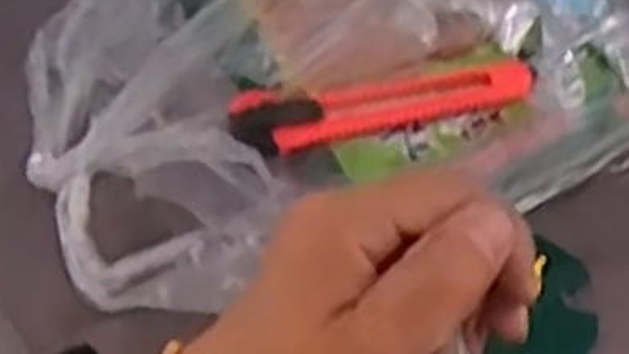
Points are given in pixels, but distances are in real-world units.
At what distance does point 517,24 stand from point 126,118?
0.18 m

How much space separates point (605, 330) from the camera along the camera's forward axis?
1.577ft

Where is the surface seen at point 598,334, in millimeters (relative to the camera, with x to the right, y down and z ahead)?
(114, 63, 482)

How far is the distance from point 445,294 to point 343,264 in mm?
28

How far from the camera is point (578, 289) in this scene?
1.629ft

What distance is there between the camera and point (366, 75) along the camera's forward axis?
56.1 cm

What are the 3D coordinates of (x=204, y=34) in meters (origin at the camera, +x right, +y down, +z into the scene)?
(-0.049, -0.064, 0.554)

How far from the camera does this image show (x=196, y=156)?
0.54 metres

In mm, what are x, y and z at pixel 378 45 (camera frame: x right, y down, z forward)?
(29, -60, 555)

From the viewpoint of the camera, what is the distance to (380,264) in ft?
1.06

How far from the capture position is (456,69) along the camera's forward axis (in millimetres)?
575

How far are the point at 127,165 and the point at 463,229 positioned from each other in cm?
25.1

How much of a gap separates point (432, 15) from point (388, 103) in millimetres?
47

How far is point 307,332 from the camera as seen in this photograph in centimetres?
31.9

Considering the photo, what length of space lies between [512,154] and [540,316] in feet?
0.24

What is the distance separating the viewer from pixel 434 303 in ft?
1.03

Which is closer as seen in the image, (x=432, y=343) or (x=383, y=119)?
(x=432, y=343)

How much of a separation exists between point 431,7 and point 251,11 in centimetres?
8.3

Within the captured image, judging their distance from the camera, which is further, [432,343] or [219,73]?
[219,73]

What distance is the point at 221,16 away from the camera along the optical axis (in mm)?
559
